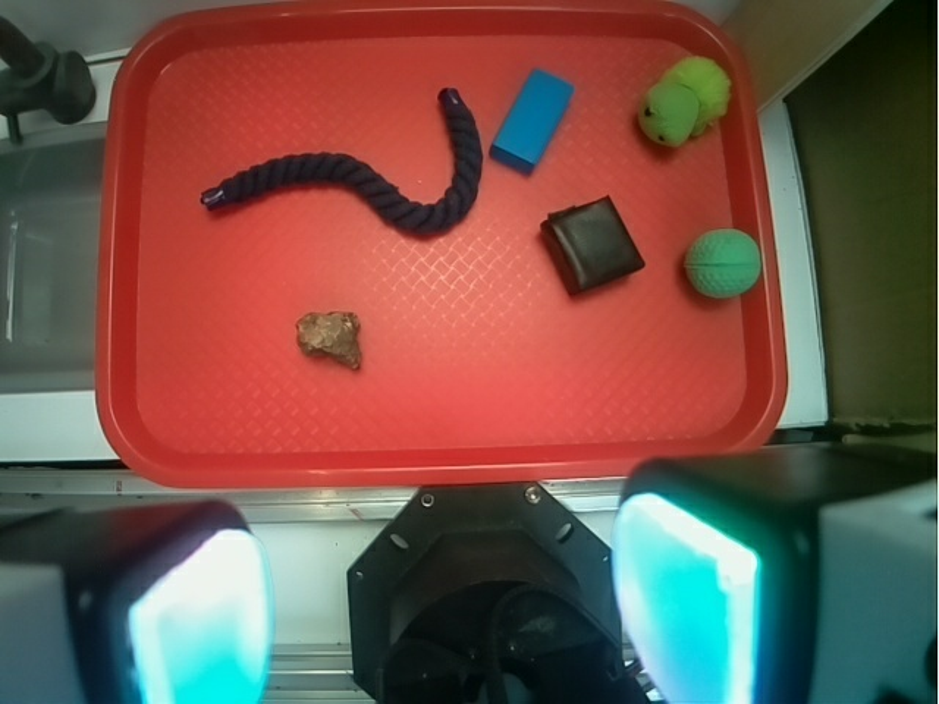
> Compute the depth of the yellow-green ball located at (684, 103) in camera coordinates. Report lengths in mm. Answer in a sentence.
The yellow-green ball located at (684, 103) has a depth from the camera of 268 millimetres.
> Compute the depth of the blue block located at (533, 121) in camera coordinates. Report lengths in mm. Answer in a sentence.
The blue block located at (533, 121) has a depth from the camera of 286 millimetres.
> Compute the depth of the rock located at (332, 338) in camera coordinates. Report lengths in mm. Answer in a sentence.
The rock located at (332, 338) has a depth from the camera of 267 millimetres.
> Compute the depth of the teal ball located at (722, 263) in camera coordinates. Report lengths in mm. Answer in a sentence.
The teal ball located at (722, 263) has a depth from the camera of 262 millimetres.
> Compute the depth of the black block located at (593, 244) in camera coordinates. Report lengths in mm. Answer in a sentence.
The black block located at (593, 244) has a depth from the camera of 269 millimetres.
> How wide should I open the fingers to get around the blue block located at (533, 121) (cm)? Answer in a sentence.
The blue block located at (533, 121) is roughly 2.9 centimetres across.
